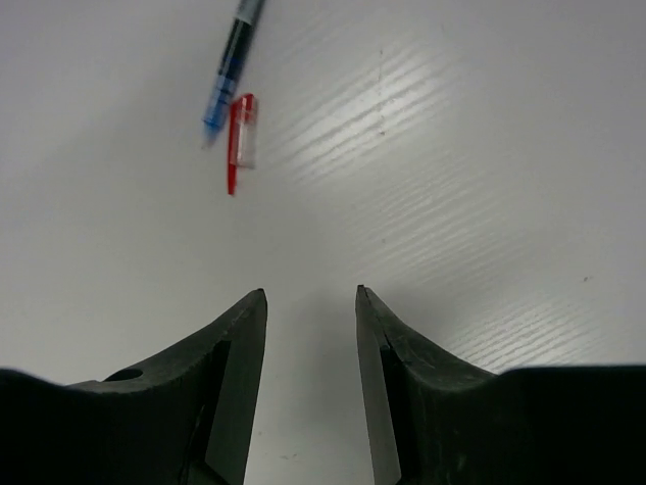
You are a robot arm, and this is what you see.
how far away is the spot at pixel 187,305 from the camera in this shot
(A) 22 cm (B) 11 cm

A

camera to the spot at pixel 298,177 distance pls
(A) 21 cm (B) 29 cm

A

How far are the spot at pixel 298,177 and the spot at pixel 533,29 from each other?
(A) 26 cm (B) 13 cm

B

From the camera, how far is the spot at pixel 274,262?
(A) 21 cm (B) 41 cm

A

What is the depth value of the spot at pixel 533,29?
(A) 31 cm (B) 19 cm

B

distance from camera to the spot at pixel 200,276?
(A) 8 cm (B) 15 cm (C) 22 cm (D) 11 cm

C

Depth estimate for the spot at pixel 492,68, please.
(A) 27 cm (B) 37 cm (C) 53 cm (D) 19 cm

D

